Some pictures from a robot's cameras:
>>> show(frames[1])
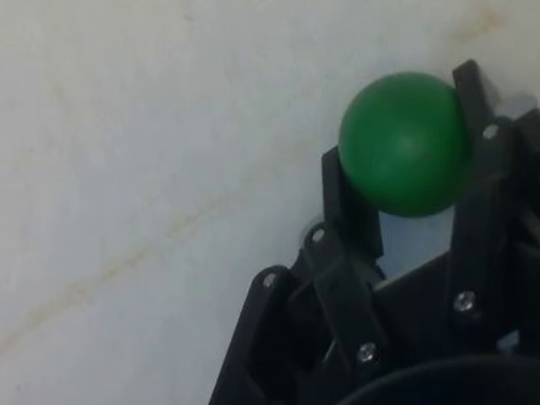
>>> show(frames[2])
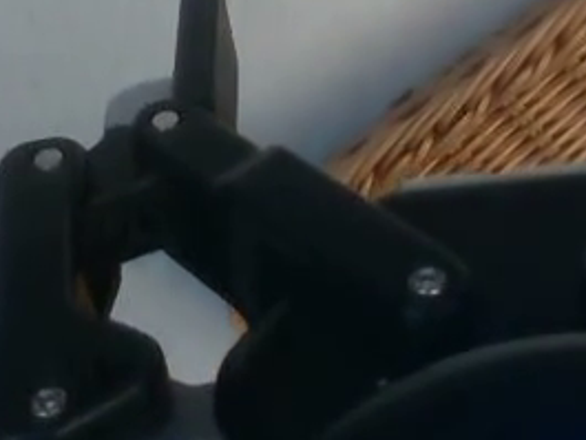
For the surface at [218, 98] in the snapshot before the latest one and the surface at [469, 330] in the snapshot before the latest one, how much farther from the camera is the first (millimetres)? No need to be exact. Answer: 154 millimeters
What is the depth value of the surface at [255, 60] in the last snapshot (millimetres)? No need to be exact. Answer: 478 millimeters
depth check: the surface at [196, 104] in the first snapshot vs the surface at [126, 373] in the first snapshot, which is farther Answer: The surface at [126, 373] in the first snapshot
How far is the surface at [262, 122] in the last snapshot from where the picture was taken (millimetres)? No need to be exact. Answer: 492 millimeters
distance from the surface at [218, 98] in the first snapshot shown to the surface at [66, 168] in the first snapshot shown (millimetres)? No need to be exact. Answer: 69 millimeters
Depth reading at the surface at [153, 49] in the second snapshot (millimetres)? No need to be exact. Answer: 474 millimeters
